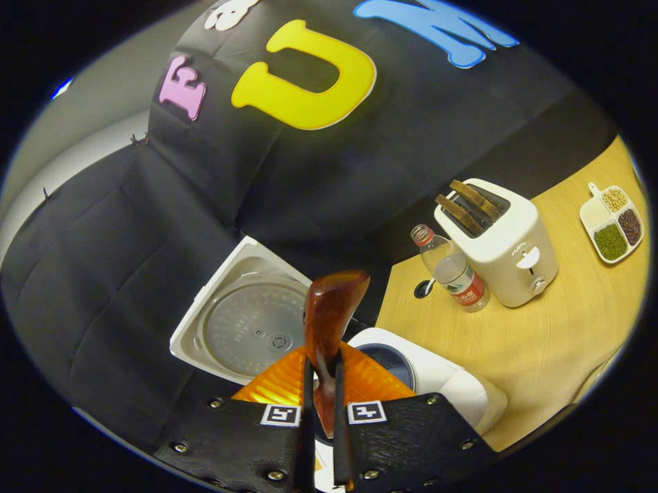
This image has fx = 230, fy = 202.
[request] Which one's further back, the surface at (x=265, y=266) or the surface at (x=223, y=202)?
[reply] the surface at (x=223, y=202)
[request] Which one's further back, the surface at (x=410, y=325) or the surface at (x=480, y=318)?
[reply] the surface at (x=410, y=325)
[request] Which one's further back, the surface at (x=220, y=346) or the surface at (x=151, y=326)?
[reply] the surface at (x=151, y=326)
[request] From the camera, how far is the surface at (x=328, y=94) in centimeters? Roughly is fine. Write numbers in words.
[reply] thirty-seven centimetres
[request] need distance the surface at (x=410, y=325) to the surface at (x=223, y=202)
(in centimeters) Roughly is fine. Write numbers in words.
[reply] seventy-seven centimetres
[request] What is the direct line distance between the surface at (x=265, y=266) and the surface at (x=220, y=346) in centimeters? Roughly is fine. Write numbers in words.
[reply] fourteen centimetres
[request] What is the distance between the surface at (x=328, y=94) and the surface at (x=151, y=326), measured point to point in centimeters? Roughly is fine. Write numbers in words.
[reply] eighty-eight centimetres
